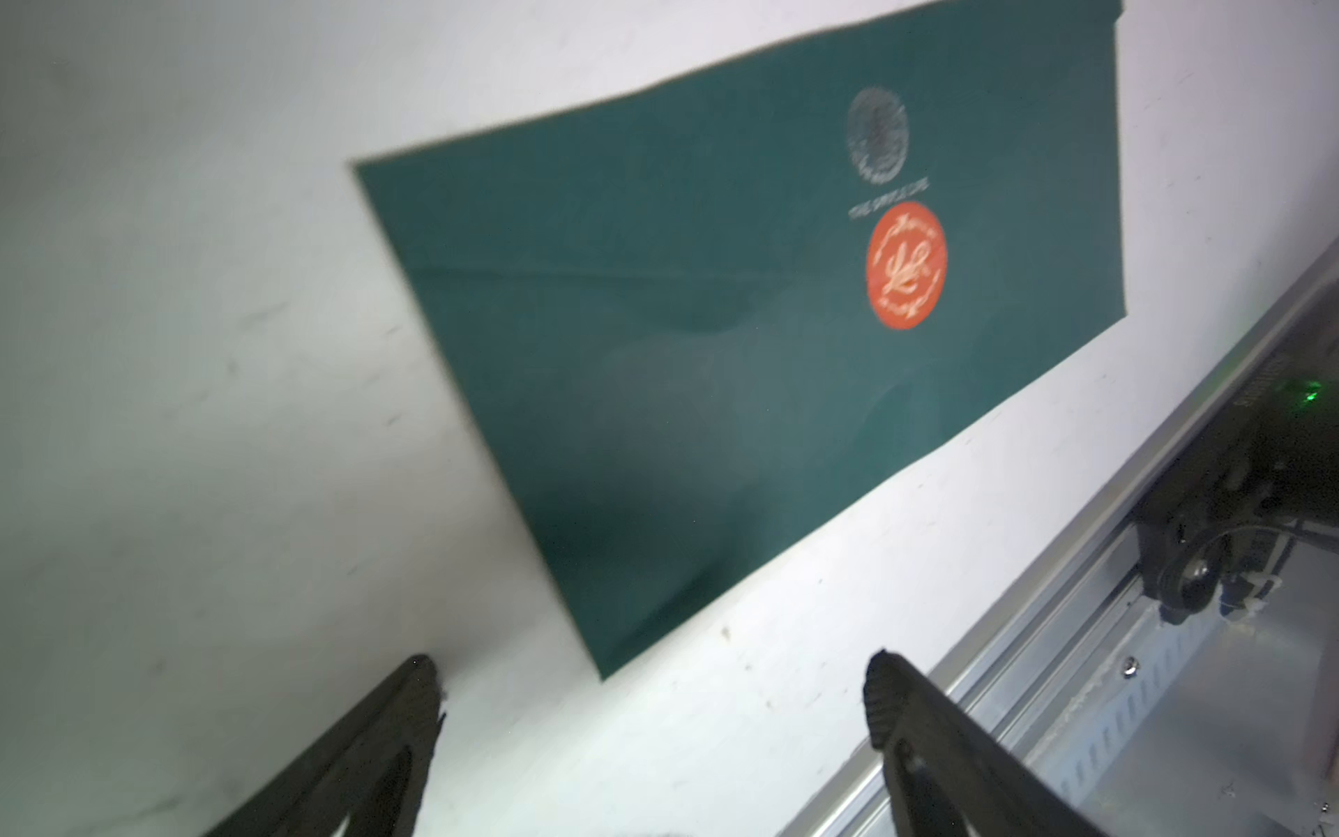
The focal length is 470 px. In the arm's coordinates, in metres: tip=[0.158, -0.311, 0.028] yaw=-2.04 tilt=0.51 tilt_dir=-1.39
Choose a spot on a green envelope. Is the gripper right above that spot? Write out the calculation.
Green envelope: at (726, 325)
Spot straight below the gripper: (631, 625)
Offset right in the picture: about 0.023 m
Offset up in the picture: about 0.067 m
Picture right, in the arm's axes = (cos(yaw), sin(yaw)) = (cos(-2.04), sin(-2.04)) = (-0.452, -0.892)
Picture up, in the arm's axes = (-sin(yaw), cos(yaw)) = (0.892, -0.452)
Move = offset right * picture right + offset up * picture up = 0.023 * (-0.452, -0.892) + 0.067 * (0.892, -0.452) = (0.049, -0.051) m
Goal = tip + move = (0.158, -0.311) + (0.049, -0.051) = (0.207, -0.362) m
Length of the move = sqrt(0.049^2 + (-0.051)^2) = 0.071 m
Lined up (within 0.02 m)? 0.071 >= 0.02, so no
